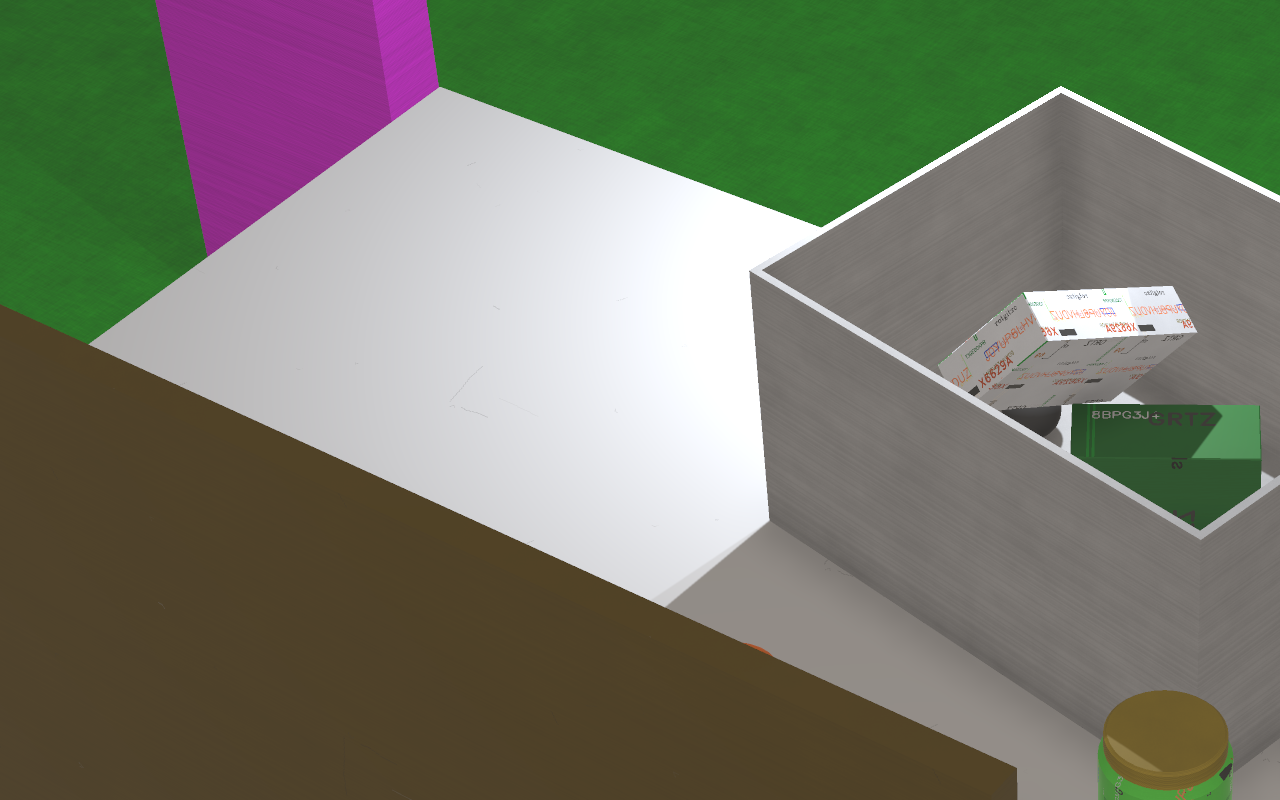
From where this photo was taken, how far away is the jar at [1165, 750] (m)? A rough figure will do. 2.0 meters
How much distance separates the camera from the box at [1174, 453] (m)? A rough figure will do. 2.3 meters
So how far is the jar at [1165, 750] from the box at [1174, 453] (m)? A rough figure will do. 0.4 meters
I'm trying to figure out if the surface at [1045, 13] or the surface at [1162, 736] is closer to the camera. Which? the surface at [1162, 736]
